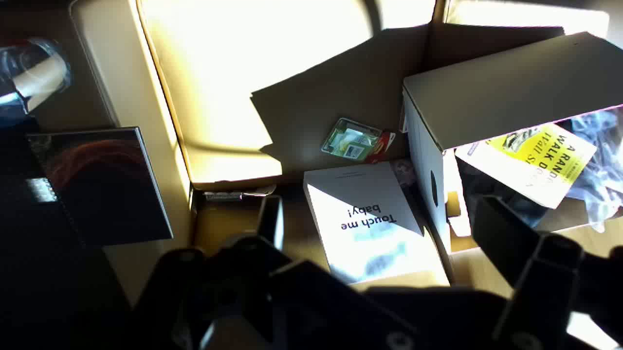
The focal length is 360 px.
- Does the book located at [377, 246] fit in 10 centimetres of space side to side? Answer in JSON.
- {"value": false}
- Estimate how far from the lens the book located at [377, 246] is. [cm] Answer in JSON.
- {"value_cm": 78.5}
- What is the true 3D distance from the book located at [377, 246] to the small green package located at [351, 141] (cm)? Answer in JSON.
- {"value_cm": 25.6}
